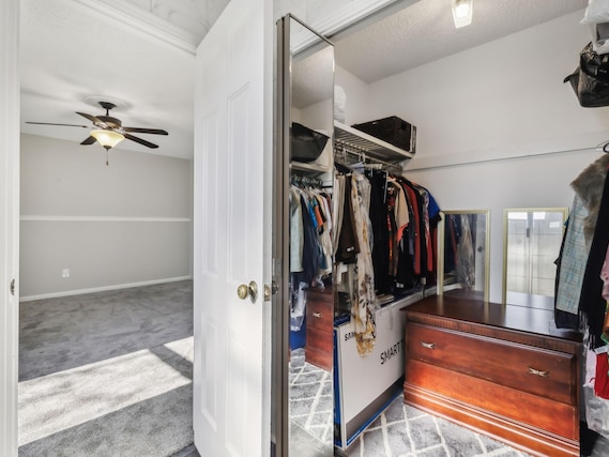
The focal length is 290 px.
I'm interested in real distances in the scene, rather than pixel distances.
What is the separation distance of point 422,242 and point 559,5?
1674 millimetres

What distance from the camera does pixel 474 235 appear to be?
2.18m

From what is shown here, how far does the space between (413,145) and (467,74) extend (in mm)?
631

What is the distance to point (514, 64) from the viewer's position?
1995mm

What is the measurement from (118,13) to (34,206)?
4.86m

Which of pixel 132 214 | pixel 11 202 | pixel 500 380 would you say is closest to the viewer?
pixel 11 202

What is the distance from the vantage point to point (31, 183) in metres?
4.60

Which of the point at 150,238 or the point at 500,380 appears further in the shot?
the point at 150,238

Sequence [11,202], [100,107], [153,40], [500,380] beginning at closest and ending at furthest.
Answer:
[11,202] < [153,40] < [500,380] < [100,107]

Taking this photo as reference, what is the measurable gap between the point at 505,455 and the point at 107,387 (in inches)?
102

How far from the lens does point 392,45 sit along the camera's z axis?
215 centimetres

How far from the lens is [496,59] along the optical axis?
2.07 meters

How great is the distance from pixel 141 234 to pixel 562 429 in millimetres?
6271

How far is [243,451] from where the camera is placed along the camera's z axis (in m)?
1.11

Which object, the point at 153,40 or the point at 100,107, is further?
the point at 100,107

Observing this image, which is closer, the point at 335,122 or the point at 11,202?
the point at 11,202

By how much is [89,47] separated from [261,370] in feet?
8.68

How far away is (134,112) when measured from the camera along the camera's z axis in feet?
12.3

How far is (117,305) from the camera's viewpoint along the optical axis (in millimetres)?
4390

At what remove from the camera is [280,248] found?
43.1 inches

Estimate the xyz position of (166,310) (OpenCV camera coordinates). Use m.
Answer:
(-1.92, 1.15, 4.14)

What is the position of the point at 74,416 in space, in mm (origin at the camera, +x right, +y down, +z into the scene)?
(-1422, 1167, 1856)

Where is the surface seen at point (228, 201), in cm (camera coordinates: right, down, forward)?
(-31, -11, 122)
